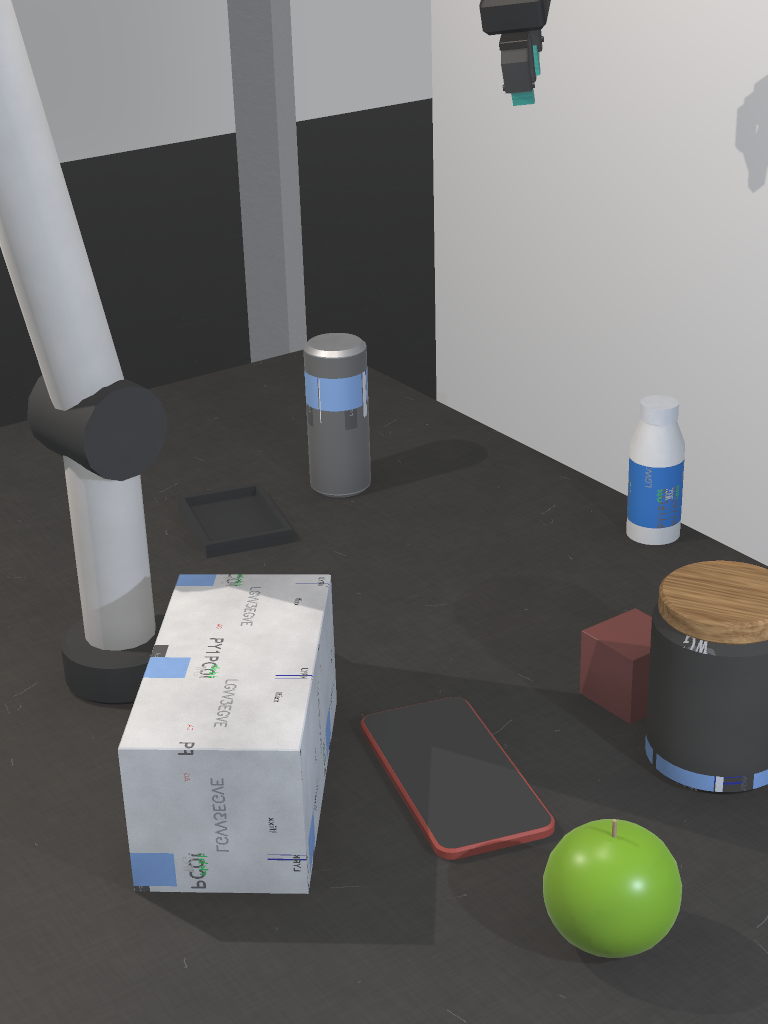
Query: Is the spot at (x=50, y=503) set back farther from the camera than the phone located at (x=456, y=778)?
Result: Yes.
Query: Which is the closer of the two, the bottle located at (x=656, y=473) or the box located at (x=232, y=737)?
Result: The box.
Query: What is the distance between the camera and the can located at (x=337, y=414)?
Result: ~1375 millimetres.
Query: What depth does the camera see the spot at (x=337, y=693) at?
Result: ~1129 millimetres.
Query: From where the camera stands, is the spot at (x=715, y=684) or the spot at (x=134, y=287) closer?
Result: The spot at (x=715, y=684).
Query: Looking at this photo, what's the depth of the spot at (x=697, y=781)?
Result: ~1006 millimetres.
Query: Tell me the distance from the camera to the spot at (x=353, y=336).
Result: ~1385 millimetres.
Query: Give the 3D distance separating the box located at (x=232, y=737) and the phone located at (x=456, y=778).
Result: ~178 millimetres.
